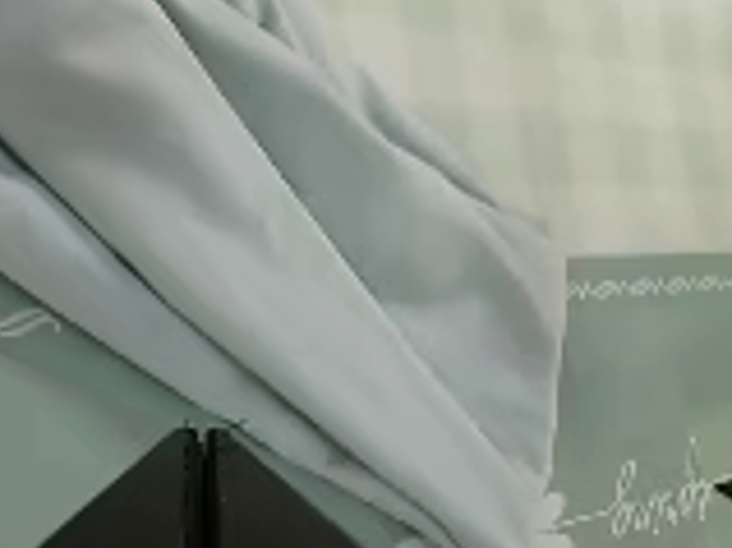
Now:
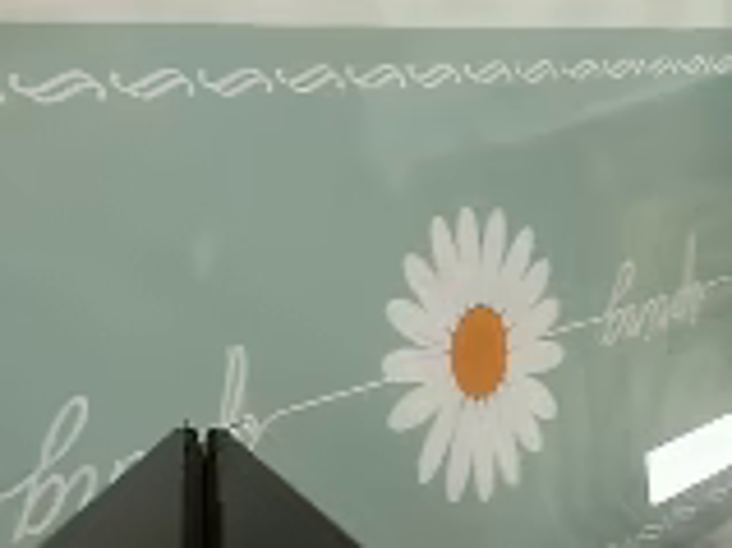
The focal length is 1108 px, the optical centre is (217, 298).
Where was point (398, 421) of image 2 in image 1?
out of view
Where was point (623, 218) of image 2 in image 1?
[621, 421]
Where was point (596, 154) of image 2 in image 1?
[589, 364]
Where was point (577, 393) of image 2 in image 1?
out of view
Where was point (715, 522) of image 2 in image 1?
out of view
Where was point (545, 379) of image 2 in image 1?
out of view
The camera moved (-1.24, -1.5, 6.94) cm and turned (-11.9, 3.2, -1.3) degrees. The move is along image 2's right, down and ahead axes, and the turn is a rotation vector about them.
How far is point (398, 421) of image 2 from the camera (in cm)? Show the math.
Match in image 1: out of view, so can't triangulate
Estimated depth ≈ 41.9 cm
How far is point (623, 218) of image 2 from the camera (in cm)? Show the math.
Match in image 1: (621, 421)
Lens distortion: small
With the camera's turn undone = (621, 421) rotated by (11.9, -3.2, 1.3) degrees = (551, 198)
Disparity in x = 551 − 623 = -72 px
Pixels from centre = 551 − 217 = 334 px
Depth = (focal length × move right − pixels from centre × move ahead) ÷ disparity = (1108 × (-1.24) − 334 × 6.94) ÷ (-72) = (-1373.92 − 2317.96) ÷ (-72) = -3691.88 ÷ (-72) = 51.3 cm
